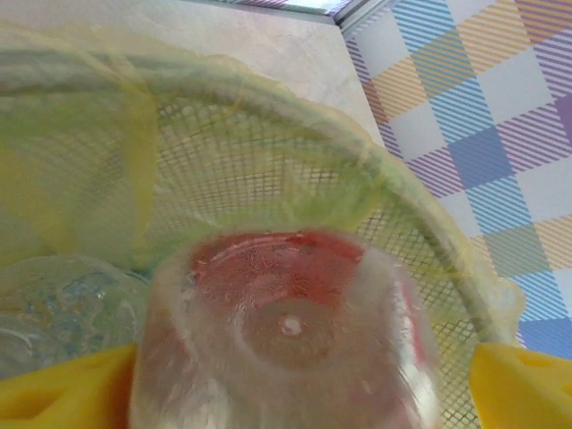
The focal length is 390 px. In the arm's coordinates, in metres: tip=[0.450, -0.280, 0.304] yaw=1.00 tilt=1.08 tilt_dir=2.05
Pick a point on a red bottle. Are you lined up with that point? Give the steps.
Red bottle: at (286, 342)
Where the gripper would land if it went straight down: (311, 364)
Gap right in the image ≈ -0.014 m
Gap up in the image ≈ 0.004 m
Image right, in the arm's axes = (cos(yaw), sin(yaw)) = (cos(1.00), sin(1.00)) = (0.540, 0.841)
Image up, in the arm's axes = (-sin(yaw), cos(yaw)) = (-0.841, 0.540)
Move = gap right · image right + gap up · image up = -0.014 · (0.540, 0.841) + 0.004 · (-0.841, 0.540) = (-0.011, -0.010) m
Target = tip + move = (0.450, -0.280) + (-0.011, -0.010) = (0.439, -0.290) m
Distance to move = √((-0.011)² + (-0.010)²) = 0.015 m
Lined up (within 0.02 m)? 0.015 < 0.02, so yes
